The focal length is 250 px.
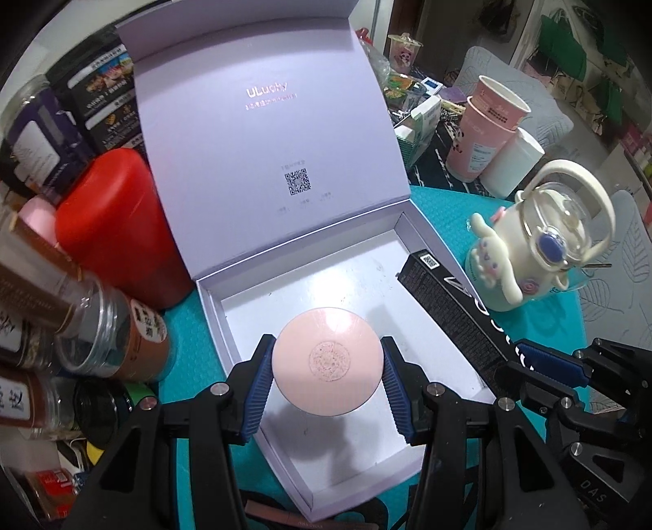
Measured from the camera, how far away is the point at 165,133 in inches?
5.77

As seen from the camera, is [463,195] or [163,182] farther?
[463,195]

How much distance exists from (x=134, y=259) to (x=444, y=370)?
30.4 cm

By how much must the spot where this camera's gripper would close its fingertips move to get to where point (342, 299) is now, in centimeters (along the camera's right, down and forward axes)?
(1.7, -1.2, 12.0)

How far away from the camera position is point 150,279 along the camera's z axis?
7.18 inches

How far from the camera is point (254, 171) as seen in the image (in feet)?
0.598

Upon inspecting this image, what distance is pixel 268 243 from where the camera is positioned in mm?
203

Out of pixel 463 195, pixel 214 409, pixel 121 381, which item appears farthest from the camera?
pixel 463 195

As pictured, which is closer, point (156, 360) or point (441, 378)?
point (156, 360)

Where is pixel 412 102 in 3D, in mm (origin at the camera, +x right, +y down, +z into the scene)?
(162, -320, 362)

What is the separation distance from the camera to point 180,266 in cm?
20.7

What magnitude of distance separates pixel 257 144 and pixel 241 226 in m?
0.069

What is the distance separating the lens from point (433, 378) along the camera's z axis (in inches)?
8.75

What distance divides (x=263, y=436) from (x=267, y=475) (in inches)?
2.60

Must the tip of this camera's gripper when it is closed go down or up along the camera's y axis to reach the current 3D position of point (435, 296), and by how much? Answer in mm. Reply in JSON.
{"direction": "up", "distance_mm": 22}

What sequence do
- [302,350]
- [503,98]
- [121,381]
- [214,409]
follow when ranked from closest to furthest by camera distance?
[214,409] < [302,350] < [121,381] < [503,98]

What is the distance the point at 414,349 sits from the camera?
0.234 metres

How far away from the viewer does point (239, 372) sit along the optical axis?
8.9 centimetres

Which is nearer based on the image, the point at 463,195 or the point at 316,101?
the point at 316,101

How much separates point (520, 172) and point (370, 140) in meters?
0.280

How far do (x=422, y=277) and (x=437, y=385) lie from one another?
8.3cm

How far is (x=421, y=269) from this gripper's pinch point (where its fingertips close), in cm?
7.3

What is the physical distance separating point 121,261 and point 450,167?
1.479 feet

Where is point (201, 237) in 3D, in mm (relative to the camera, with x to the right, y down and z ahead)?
(-98, -30, 182)

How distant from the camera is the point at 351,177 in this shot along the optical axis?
8.31 inches

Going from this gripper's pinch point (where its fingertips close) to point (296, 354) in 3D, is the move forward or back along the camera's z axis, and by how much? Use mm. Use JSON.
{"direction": "back", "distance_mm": 28}

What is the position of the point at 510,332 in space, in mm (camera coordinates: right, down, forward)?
(236, 72, 248)
